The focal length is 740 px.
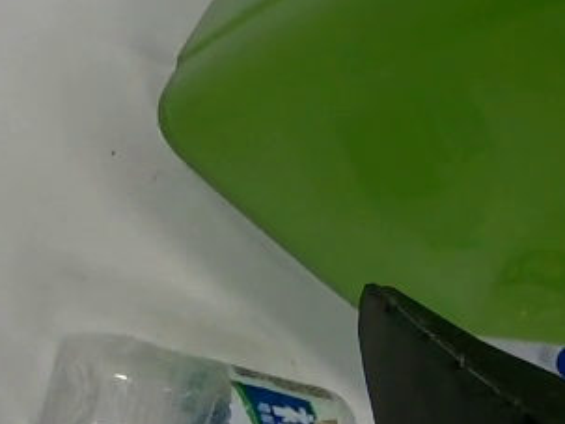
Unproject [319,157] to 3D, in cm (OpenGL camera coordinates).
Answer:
(1.6, 2.5, -33.9)

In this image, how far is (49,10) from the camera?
0.38m

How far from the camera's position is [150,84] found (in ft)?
1.34

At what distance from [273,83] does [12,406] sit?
198 millimetres

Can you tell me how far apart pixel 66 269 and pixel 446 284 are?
0.20 m

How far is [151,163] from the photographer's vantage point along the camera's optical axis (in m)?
0.40

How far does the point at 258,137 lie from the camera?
0.35 m

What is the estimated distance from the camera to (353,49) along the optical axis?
0.28 m

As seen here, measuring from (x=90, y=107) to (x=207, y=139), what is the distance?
66 mm

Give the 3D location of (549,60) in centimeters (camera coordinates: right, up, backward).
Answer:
(7.8, 4.5, -22.9)

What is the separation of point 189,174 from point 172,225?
0.03m

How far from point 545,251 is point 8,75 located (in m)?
0.26

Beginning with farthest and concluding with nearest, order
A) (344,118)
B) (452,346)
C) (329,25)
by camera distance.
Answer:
(344,118) > (329,25) > (452,346)

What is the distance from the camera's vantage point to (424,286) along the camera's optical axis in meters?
0.40

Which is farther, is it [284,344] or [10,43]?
[284,344]

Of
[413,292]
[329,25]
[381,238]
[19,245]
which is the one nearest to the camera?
[329,25]

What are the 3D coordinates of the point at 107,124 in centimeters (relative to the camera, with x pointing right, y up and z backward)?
(-9.5, 4.7, -38.9)

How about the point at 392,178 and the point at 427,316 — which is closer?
the point at 427,316

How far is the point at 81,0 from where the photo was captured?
1.267 feet

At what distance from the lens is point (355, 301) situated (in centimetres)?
46.8

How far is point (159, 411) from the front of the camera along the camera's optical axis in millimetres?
341

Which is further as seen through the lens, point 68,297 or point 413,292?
point 413,292

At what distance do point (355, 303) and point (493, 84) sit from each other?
24.6 cm
